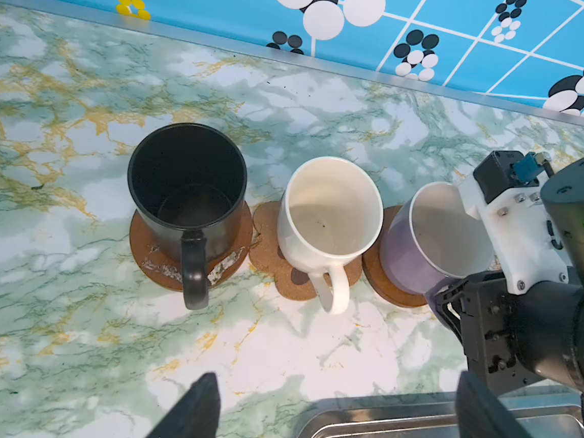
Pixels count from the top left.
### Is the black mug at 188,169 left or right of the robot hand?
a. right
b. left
b

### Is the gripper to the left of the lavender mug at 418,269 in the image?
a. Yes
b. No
a

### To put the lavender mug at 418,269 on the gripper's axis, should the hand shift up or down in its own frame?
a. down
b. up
a

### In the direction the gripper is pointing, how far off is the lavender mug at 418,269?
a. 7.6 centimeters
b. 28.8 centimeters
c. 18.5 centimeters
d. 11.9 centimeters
c

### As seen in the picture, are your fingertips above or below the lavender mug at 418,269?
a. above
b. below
b

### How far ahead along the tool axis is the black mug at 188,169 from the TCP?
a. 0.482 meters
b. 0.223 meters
b

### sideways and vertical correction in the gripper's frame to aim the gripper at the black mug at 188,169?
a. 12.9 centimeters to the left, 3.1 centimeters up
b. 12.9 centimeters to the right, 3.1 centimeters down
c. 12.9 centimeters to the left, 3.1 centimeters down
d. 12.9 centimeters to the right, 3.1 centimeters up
c

